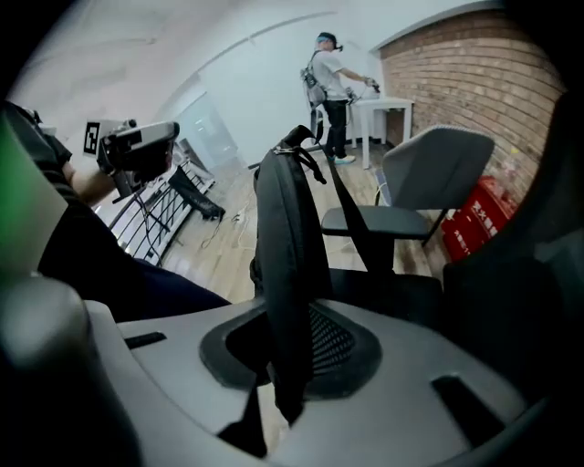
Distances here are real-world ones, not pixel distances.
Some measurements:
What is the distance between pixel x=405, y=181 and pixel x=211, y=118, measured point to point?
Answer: Roughly 4.02 m.
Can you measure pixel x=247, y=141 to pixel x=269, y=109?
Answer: Roughly 0.72 m.
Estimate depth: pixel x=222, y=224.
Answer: Roughly 1.66 m.
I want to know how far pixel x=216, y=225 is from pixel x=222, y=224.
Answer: Roughly 0.11 m.
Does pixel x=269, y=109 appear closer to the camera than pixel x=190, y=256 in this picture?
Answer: Nope.
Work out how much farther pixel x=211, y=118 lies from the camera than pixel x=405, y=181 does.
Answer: Roughly 2.10 m.
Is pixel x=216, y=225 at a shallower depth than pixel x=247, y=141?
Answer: Yep.
